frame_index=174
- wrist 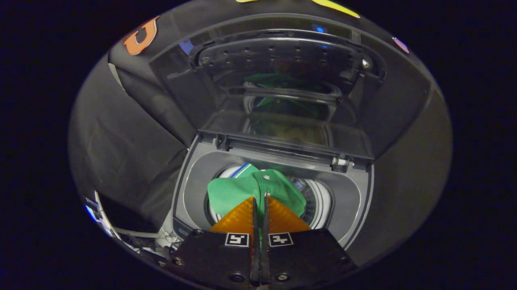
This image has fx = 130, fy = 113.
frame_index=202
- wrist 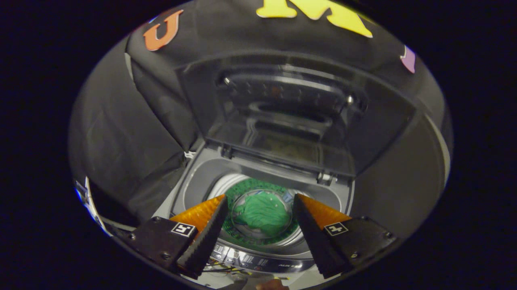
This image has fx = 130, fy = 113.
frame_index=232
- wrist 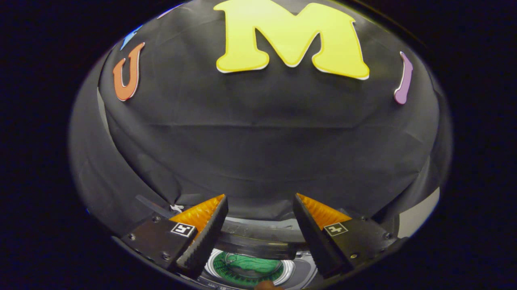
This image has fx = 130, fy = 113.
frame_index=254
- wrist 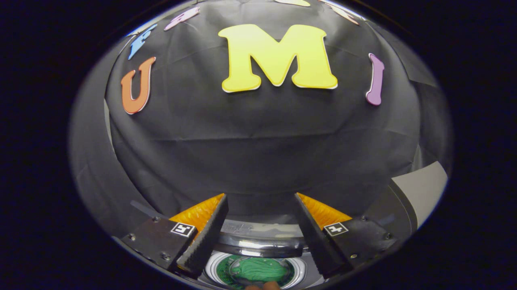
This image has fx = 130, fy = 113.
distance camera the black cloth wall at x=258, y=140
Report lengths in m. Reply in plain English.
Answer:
Around 0.445 m.
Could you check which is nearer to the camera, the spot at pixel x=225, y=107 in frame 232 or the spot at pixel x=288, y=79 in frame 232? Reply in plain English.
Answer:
The nearer one is the spot at pixel x=288, y=79 in frame 232.
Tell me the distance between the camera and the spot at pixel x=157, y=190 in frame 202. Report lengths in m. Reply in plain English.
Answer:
About 0.877 m from the camera.
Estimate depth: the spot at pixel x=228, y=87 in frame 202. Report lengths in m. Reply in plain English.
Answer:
Roughly 0.155 m.
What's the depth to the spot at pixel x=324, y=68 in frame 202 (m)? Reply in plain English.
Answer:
The camera is 0.099 m from the spot at pixel x=324, y=68 in frame 202.
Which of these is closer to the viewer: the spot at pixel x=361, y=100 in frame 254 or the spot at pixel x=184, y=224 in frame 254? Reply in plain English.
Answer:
That would be the spot at pixel x=184, y=224 in frame 254.
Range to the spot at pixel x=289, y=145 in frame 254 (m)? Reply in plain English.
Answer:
I'd estimate 0.451 m.
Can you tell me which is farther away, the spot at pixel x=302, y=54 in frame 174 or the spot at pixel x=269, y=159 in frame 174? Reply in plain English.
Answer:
The spot at pixel x=269, y=159 in frame 174.
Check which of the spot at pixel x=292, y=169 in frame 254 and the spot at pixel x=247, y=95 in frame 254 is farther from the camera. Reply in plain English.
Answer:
Looks like the spot at pixel x=292, y=169 in frame 254.
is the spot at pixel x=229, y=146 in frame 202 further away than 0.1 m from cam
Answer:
Yes
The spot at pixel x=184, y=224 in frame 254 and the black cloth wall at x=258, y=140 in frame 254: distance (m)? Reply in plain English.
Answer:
Estimated: 0.389 m.
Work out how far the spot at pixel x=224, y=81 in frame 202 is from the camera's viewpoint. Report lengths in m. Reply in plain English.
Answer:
Around 0.148 m.
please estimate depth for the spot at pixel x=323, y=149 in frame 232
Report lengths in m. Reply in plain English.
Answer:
About 0.408 m from the camera.
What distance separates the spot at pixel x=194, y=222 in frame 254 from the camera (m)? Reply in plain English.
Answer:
Estimated at 0.079 m.
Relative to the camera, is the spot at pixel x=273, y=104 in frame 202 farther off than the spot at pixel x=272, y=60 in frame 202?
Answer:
Yes
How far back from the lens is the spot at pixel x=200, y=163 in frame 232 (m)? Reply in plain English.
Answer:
The spot at pixel x=200, y=163 in frame 232 sits about 0.503 m away.
